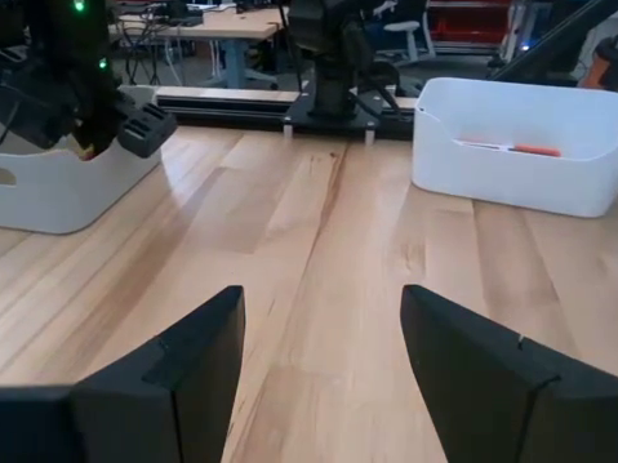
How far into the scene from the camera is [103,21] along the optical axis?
0.33 meters

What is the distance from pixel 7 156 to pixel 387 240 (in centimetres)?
32.0

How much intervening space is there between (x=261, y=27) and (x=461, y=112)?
1464 mm

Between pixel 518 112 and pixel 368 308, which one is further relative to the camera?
pixel 518 112

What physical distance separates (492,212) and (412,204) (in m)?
0.07

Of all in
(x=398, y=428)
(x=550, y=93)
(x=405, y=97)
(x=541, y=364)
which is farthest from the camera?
(x=405, y=97)

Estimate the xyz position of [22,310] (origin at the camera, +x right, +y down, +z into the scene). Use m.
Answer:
(-0.207, 0.057, 0.289)

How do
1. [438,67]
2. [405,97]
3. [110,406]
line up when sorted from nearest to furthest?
[110,406], [405,97], [438,67]

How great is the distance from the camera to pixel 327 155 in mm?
506

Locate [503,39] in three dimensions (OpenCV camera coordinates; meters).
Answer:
(1.644, -1.627, 3.599)

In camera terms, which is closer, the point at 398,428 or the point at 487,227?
the point at 398,428

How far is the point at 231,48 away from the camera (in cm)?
205.1

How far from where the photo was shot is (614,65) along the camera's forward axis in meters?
2.67

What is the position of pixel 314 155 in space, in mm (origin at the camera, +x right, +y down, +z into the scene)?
(6, -92, 506)

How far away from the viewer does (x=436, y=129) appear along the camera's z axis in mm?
391

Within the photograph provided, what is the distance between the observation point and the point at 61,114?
0.33 meters

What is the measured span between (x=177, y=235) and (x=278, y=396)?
189 millimetres

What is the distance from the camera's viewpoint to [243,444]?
0.21 meters

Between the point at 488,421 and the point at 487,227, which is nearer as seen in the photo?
the point at 488,421

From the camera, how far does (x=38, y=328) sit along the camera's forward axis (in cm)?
27.5

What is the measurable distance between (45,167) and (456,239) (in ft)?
1.14

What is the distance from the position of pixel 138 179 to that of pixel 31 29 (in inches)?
6.87

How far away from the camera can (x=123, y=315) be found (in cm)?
28.6
